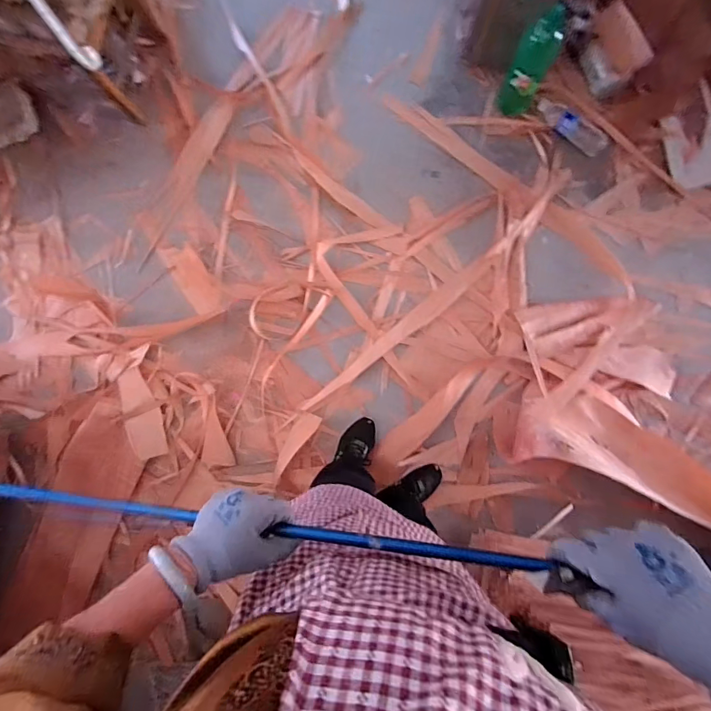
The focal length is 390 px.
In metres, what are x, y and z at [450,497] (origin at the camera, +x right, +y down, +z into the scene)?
(0.289, 0.433, 1.194)

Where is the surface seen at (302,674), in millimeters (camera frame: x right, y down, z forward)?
(-27, 164, 201)

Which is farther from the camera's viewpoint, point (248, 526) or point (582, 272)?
point (582, 272)

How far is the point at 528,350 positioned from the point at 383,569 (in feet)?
3.070

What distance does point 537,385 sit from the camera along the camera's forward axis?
44.87 inches

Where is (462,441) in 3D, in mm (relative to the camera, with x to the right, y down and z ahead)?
(325, 262, 1184)

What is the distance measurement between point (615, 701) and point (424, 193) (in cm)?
120.0

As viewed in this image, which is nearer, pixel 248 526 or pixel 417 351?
pixel 248 526

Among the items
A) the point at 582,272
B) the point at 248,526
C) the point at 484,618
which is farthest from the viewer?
the point at 582,272

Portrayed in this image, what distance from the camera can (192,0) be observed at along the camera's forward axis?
3.998ft

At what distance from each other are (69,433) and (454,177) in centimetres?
143.6

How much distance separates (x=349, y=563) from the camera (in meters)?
0.395

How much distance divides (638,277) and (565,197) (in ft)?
1.064

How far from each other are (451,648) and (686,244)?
4.682 ft

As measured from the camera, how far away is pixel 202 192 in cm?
122.1

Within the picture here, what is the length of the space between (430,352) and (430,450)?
29.8cm

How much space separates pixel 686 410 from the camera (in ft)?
3.791

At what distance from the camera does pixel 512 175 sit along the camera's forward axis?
1.208 meters

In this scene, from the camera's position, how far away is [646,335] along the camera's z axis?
3.876ft

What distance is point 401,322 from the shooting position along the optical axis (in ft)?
3.929

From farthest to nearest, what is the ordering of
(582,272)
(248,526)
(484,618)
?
(582,272)
(248,526)
(484,618)

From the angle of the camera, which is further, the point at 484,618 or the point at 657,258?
the point at 657,258

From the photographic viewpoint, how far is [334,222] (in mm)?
1205
